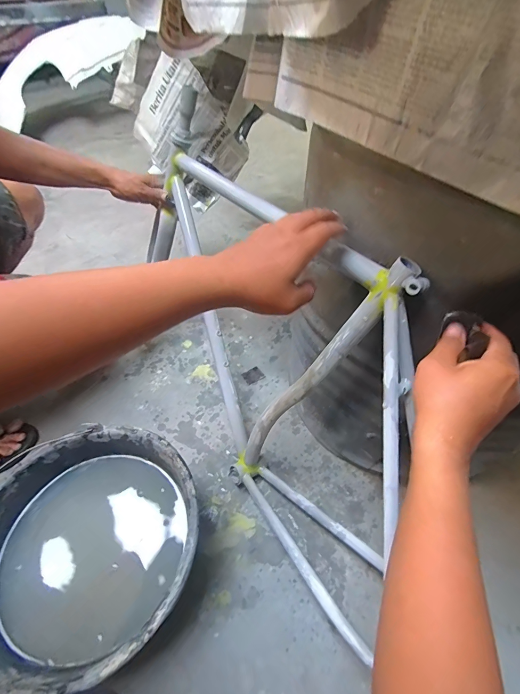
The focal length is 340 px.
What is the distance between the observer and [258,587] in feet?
1.91

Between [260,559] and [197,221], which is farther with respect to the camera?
[197,221]

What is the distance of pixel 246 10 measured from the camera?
35.0 cm

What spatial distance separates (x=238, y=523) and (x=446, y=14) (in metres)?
0.73

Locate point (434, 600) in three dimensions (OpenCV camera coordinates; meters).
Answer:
(0.129, 0.187, 0.252)

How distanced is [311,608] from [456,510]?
0.43 meters

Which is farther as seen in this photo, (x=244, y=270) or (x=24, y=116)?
(x=24, y=116)

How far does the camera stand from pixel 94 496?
60.5 cm

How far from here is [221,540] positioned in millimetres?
627

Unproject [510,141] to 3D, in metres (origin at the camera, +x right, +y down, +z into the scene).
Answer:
(0.188, -0.155, 0.257)

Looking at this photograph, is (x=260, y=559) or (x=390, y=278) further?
(x=260, y=559)

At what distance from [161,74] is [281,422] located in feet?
2.64

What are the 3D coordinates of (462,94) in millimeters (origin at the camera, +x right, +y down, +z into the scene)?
(156, -195, 264)

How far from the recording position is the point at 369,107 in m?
0.32

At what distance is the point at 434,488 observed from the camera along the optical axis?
27.4 cm

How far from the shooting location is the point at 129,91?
773 mm

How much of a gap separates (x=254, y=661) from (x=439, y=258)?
0.63 metres

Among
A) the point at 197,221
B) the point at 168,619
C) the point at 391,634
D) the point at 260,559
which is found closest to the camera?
the point at 391,634

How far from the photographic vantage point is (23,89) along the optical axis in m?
1.83

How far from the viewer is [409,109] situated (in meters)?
0.29

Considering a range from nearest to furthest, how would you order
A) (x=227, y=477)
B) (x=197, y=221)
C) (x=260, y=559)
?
(x=260, y=559), (x=227, y=477), (x=197, y=221)

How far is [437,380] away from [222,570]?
513 millimetres

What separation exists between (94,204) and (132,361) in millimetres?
899
